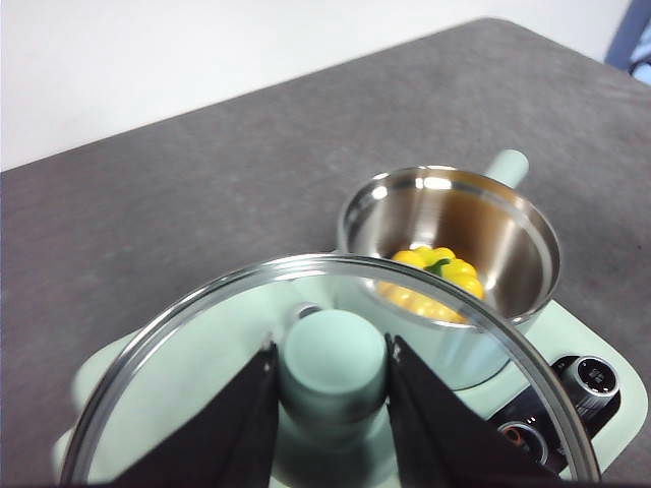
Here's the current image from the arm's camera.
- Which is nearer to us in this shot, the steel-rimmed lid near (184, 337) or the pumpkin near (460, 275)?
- It looks like the steel-rimmed lid is nearer.
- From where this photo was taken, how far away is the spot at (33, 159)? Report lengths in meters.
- I'd say 0.582 m.
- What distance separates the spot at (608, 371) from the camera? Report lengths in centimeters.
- 34.0 cm from the camera.
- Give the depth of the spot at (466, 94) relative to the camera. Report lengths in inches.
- Its depth is about 29.5 in.
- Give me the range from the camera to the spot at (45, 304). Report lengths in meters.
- Its depth is about 0.444 m.
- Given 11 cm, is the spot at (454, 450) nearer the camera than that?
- Yes
